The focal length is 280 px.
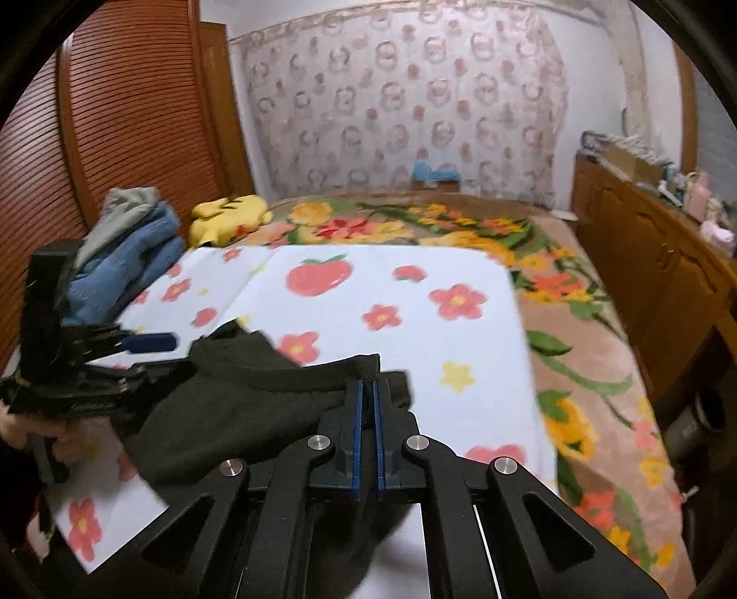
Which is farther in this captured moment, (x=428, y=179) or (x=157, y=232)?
(x=428, y=179)

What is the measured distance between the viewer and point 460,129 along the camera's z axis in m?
1.461

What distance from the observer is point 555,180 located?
1457mm

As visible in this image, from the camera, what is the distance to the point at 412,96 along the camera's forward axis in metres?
1.401

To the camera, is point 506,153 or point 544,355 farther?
point 506,153

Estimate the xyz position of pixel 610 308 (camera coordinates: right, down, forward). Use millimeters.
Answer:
(642, -15, 573)

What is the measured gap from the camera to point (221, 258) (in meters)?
0.368

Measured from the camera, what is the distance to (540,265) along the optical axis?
749mm

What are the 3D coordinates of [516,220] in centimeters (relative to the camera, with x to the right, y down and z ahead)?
(59.5, -38.1, 102.3)

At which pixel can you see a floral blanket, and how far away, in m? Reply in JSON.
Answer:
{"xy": [576, 369], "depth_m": 0.448}

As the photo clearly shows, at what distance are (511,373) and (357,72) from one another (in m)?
1.960

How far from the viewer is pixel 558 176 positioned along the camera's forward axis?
1433 mm

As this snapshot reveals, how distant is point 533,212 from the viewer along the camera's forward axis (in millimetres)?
1085

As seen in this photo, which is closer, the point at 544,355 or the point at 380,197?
the point at 544,355

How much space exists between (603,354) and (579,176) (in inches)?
60.57

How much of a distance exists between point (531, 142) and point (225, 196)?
5.760 ft

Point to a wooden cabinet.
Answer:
(645, 258)

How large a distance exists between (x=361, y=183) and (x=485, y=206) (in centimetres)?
101.8

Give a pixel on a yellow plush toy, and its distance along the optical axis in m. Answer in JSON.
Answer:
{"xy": [230, 217], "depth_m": 0.984}

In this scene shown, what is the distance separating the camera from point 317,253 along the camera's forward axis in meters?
0.323
